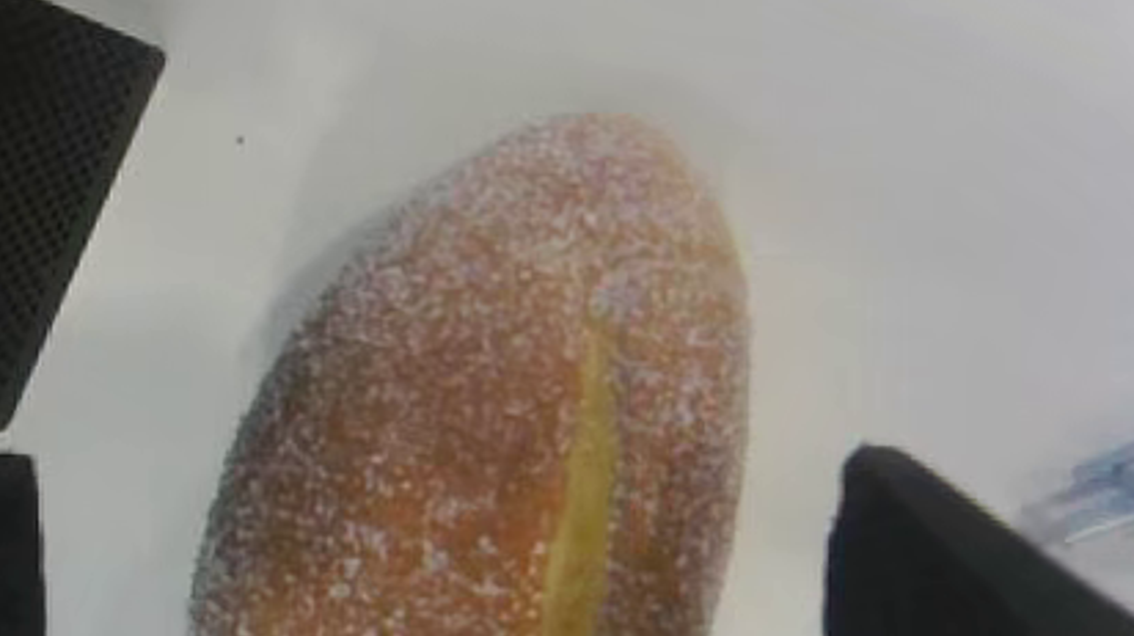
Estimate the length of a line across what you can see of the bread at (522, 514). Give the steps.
Actual span: about 5.9 cm
Edge pixels: (224, 478), (732, 541)
Span in the image = sqrt((732 - 224)^2 + (541 - 478)^2) = 512 px
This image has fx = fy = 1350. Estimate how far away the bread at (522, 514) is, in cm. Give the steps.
Distance from the camera = focal length * actual span / span in the image = 1350 * 5.9 / 512 = 15.6 cm
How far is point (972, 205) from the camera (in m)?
0.193
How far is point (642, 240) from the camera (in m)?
0.164
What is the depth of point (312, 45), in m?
0.224
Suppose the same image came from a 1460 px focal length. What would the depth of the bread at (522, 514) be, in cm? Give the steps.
Distance from the camera = focal length * actual span / span in the image = 1460 * 5.9 / 512 = 16.8 cm
